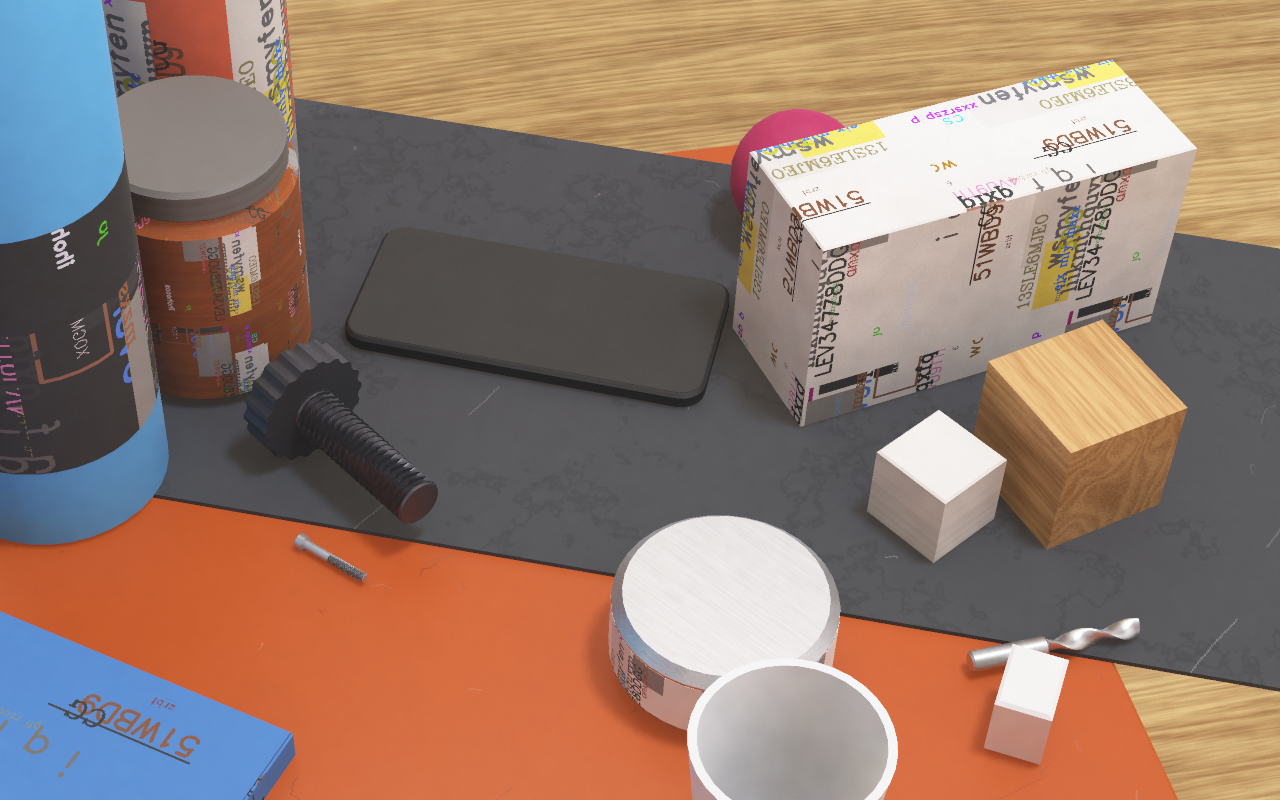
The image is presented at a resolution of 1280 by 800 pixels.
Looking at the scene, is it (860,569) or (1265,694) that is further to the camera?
(1265,694)

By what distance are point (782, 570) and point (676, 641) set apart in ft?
0.175

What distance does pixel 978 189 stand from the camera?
36.22 inches

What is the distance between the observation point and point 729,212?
41.58 inches

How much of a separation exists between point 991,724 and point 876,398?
0.178m

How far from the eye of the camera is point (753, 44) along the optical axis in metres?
2.236

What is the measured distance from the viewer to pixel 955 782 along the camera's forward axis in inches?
33.03

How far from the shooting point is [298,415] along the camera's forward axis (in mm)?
915

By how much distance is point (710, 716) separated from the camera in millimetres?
753

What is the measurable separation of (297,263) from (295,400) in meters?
0.062

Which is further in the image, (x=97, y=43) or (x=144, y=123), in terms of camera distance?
(x=144, y=123)

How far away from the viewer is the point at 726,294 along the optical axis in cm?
100.5

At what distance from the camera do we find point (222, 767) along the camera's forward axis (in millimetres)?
814

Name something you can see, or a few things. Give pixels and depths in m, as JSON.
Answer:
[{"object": "block", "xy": [1078, 432], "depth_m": 0.887}]

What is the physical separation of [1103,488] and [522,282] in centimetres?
26.7

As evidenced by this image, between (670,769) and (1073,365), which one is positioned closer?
(670,769)

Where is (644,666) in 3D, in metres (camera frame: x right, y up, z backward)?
(0.002, -0.096, -0.832)

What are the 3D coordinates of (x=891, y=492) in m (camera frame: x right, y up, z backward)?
(0.099, -0.036, -0.908)
